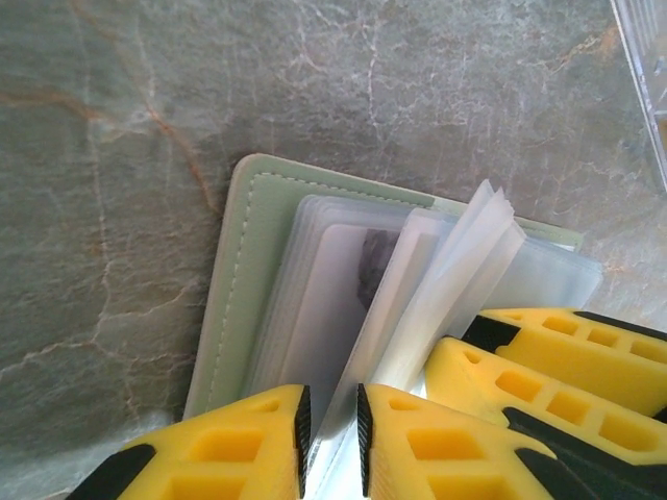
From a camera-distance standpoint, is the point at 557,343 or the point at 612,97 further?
the point at 612,97

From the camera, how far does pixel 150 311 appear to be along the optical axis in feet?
0.266

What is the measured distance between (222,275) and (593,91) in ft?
0.478

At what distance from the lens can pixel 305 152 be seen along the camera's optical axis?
0.088 m

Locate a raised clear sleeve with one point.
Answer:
(459, 271)

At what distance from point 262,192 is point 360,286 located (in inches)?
1.40

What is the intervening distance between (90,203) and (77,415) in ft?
0.142

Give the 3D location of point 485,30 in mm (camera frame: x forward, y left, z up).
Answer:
(104, -40, 57)

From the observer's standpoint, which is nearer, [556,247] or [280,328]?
[280,328]

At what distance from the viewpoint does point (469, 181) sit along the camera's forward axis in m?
0.124

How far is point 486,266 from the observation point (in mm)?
141

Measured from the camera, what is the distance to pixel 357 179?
0.324 ft

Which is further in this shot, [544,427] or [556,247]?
[556,247]

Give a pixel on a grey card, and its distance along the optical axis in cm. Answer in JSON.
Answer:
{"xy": [354, 275], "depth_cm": 10.1}

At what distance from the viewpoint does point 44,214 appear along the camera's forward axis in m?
0.065

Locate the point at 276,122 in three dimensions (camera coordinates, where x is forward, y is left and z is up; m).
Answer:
(0.081, 0.010, 0.026)

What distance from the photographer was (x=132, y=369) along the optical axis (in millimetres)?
83

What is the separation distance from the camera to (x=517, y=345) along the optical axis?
13.5 cm

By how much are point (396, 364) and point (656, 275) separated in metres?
0.265
